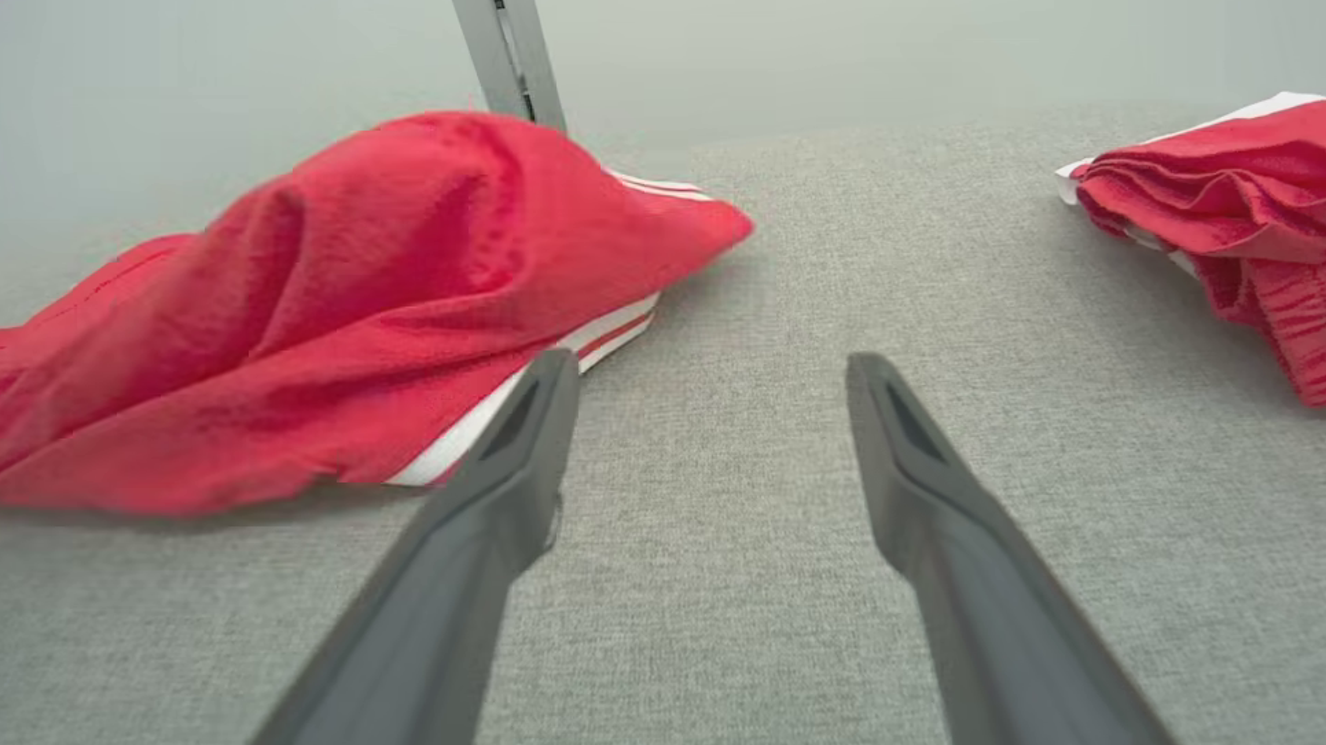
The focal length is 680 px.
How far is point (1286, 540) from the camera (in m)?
0.177
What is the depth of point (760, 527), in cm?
19.8
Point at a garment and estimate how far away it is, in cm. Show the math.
Pixel: (287, 353)
Endpoints: (225, 212), (343, 482)
Size in pixels = √((343 − 225)² + (482 − 212)²) = 295 px
Actual size ≈ 8.9 cm
Distance = focal length × actual size ÷ size in pixels = 680 × 8.9 ÷ 295 = 20.5 cm
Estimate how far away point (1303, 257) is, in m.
0.177
